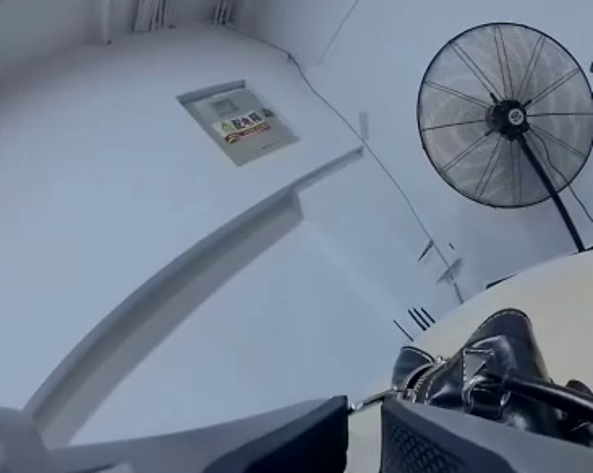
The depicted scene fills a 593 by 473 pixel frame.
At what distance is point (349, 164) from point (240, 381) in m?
1.25

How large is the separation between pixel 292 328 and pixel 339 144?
103.7 centimetres

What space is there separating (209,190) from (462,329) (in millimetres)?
1005

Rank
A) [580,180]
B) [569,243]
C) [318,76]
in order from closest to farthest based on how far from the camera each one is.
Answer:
[580,180] → [569,243] → [318,76]

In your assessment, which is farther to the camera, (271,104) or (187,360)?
(271,104)

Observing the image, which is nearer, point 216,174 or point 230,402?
point 230,402

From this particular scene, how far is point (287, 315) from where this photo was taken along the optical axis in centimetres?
101.5

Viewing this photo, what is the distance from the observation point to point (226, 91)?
1.34 m

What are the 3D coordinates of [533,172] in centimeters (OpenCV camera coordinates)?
(96.0, -32.6, 73.2)

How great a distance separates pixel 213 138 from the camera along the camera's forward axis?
115.1cm

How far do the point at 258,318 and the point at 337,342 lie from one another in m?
0.37

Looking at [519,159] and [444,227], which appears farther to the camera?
[444,227]

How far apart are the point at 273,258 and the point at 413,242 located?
842mm

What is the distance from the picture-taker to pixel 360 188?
1389mm

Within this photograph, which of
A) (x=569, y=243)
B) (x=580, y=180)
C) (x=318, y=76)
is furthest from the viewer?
(x=318, y=76)

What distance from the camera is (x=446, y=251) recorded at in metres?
1.37

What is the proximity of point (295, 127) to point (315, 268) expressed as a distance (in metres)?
0.78

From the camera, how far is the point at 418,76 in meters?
1.12

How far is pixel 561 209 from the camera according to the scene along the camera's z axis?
70.1 centimetres

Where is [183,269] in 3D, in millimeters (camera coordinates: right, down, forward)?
(-442, 117, 962)

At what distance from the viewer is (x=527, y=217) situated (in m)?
0.98

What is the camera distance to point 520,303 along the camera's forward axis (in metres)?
0.38

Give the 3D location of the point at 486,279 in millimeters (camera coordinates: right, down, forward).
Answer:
(1229, 245, 1268)
